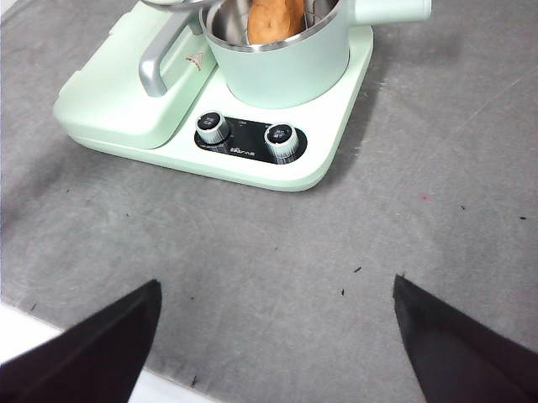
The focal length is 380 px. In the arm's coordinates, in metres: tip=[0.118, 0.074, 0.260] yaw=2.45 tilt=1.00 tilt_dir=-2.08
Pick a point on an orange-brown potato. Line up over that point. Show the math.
Orange-brown potato: pixel (275, 20)
Spot straight below the gripper: (354, 397)
Offset right in the picture ≈ -0.029 m
Offset up in the picture ≈ 0.330 m
Picture right, in the arm's axes = (cos(yaw), sin(yaw)) = (cos(2.45), sin(2.45)) = (-0.770, 0.638)
Picture up, in the arm's axes = (-sin(yaw), cos(yaw)) = (-0.638, -0.770)
Move = offset right * picture right + offset up * picture up = -0.029 * (-0.770, 0.638) + 0.330 * (-0.638, -0.770) = (-0.188, -0.273) m
Target = tip + move = (0.118, 0.074) + (-0.188, -0.273) = (-0.070, -0.199) m
Distance to move = sqrt((-0.188)^2 + (-0.273)^2) = 0.331 m
Lined up before moving (within 0.02 m)? 0.331 >= 0.02, so no
